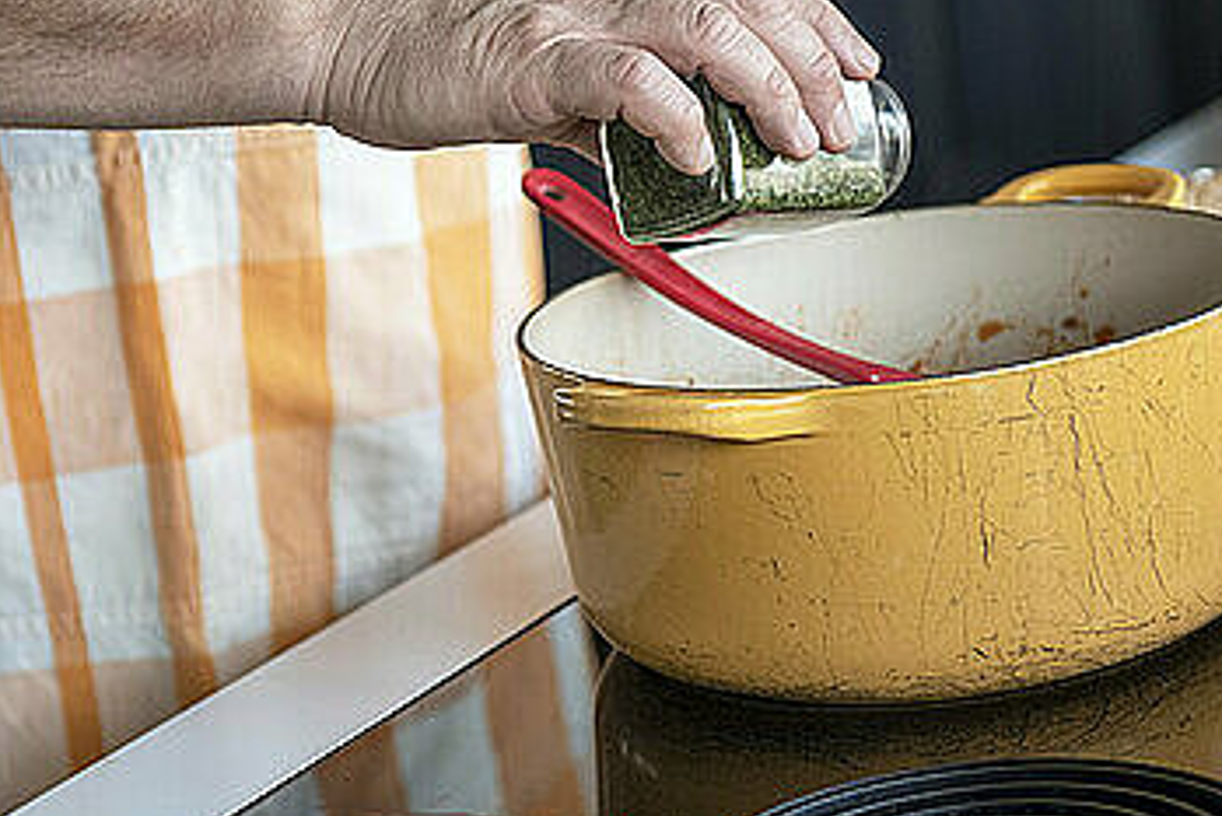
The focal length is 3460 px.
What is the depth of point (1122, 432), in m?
1.076
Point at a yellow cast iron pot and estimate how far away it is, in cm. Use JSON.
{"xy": [926, 474], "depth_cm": 106.2}
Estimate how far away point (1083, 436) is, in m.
1.069
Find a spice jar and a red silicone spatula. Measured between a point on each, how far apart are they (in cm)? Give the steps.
Spice jar: at (758, 173), depth ≈ 110.4 cm
Red silicone spatula: at (684, 281), depth ≈ 124.1 cm
Gap across the image ≈ 4.1 cm
Depth gap = 124.1 − 110.4 = 13.7 cm
Total distance = √(gap across the image² + depth gap²) = √(4.1² + 13.7²) = 14.3 cm
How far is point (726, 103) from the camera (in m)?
1.092
